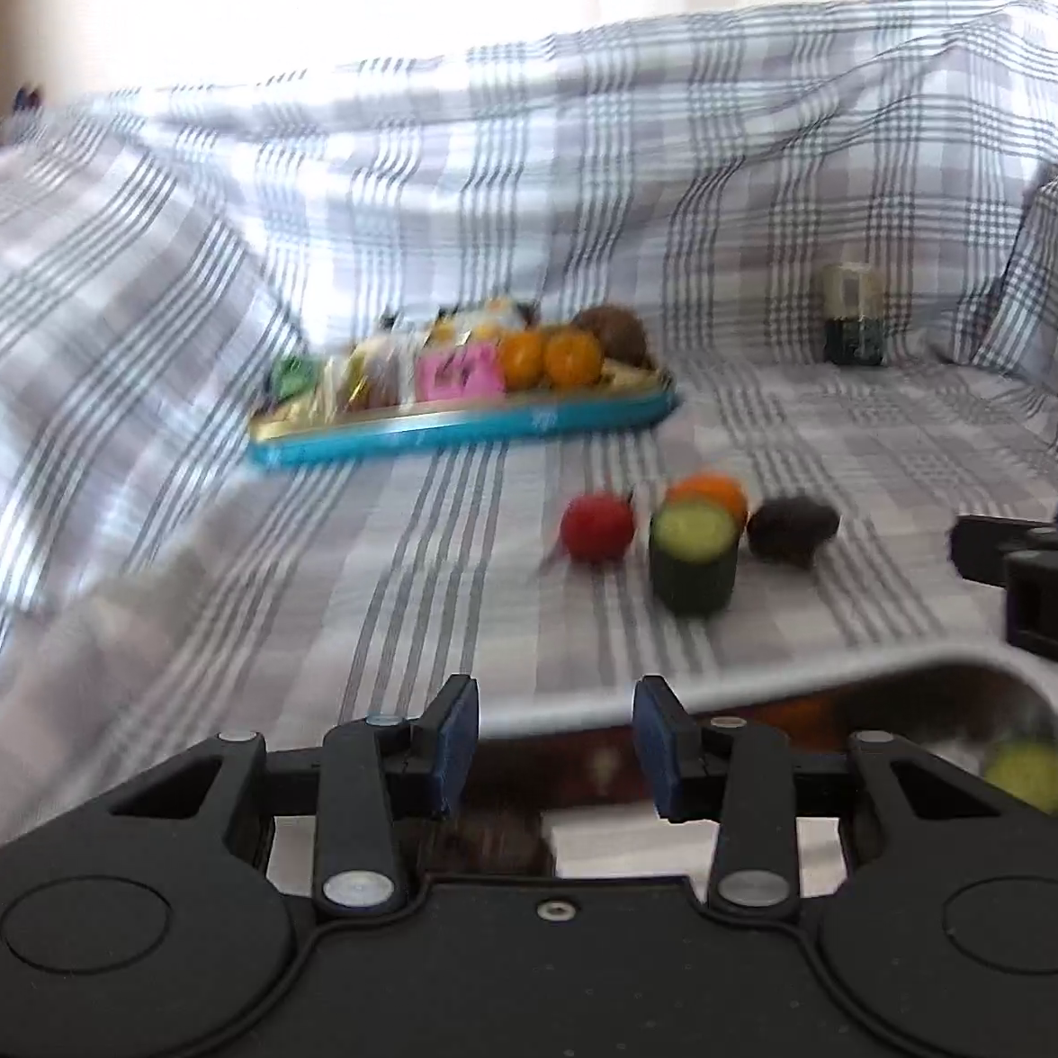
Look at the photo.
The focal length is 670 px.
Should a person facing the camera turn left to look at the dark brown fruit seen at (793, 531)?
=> Yes.
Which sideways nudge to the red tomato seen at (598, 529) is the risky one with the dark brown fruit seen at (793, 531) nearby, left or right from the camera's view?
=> Right.
